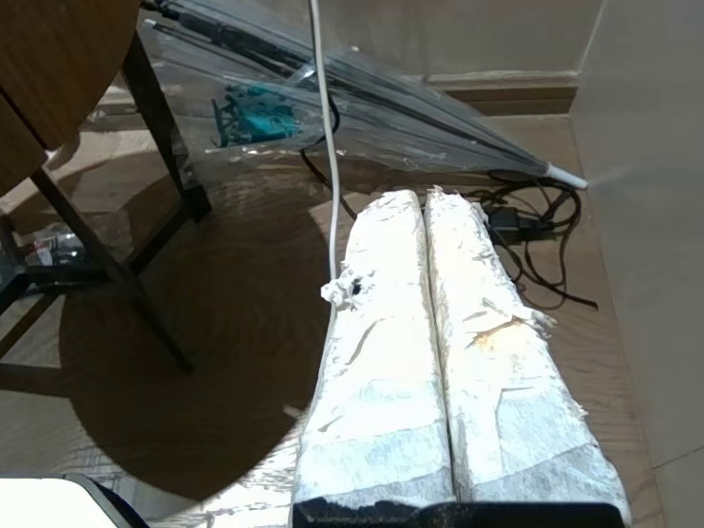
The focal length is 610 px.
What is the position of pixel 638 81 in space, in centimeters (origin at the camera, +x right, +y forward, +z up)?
(30.4, 63.4, 19.4)

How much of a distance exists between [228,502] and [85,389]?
22.6cm

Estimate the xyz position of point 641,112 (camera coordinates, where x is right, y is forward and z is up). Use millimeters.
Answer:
(306, 631, 160)

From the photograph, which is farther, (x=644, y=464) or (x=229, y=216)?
(x=229, y=216)

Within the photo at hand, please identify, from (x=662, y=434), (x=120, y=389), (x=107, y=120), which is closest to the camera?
(x=662, y=434)

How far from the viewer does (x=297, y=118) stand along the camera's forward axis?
0.75m

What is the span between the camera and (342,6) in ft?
2.40

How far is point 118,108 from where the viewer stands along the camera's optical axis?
2.998 ft

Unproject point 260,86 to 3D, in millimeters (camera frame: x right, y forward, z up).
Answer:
(-109, 736, 213)

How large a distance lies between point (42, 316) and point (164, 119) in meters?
0.32

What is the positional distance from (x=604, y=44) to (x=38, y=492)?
74.0 centimetres

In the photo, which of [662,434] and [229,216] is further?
[229,216]

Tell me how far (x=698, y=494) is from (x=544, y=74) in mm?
549

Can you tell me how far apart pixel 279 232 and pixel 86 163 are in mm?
317

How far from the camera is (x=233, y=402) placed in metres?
0.72

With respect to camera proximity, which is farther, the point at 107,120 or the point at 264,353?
the point at 107,120

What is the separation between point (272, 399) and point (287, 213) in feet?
0.85

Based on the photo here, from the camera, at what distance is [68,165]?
0.91 meters

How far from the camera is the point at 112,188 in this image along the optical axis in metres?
0.88

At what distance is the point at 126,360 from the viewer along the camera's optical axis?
755 millimetres

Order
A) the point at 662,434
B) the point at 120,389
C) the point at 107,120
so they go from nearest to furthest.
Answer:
the point at 662,434, the point at 120,389, the point at 107,120

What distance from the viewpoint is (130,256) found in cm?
77.8

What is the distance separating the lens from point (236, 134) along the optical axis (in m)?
0.75
